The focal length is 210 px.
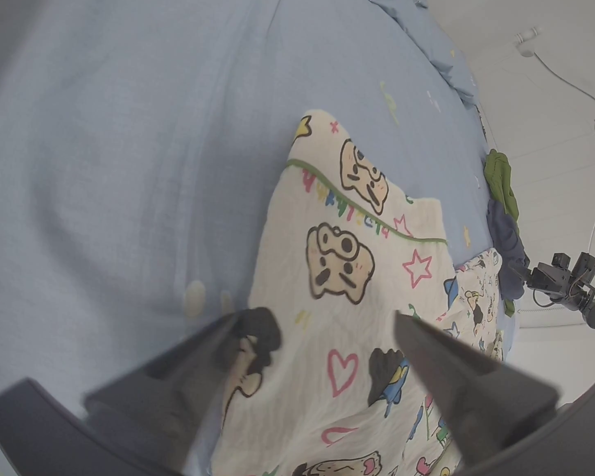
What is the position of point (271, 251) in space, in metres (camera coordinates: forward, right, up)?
(0.088, -0.011, -0.006)

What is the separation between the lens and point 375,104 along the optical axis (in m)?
0.16

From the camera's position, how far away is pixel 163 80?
0.07m

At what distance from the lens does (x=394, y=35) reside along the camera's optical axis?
0.25 m

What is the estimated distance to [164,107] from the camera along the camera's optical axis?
72mm

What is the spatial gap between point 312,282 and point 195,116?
91 mm

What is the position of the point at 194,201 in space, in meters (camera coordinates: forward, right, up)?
(0.078, -0.040, 0.013)

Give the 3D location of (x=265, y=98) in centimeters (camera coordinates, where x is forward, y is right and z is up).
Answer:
(10.0, -1.9, 7.4)

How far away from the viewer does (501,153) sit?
42.7 centimetres

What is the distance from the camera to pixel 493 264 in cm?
33.7

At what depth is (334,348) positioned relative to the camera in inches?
3.92

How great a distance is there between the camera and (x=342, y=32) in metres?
0.16

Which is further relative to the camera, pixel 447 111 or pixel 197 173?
pixel 447 111

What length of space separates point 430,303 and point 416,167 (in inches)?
5.31

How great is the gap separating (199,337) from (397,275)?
0.403ft

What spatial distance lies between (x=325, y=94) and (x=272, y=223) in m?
0.11

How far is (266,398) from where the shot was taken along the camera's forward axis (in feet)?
0.25

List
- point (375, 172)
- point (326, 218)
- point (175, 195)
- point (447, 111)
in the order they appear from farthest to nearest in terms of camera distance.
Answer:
point (447, 111), point (375, 172), point (326, 218), point (175, 195)

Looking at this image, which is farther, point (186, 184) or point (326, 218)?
point (326, 218)

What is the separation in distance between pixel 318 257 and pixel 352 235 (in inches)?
1.11

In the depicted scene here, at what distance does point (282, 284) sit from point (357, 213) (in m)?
0.06

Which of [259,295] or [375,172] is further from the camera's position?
[375,172]

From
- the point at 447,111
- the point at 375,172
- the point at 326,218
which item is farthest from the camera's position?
the point at 447,111
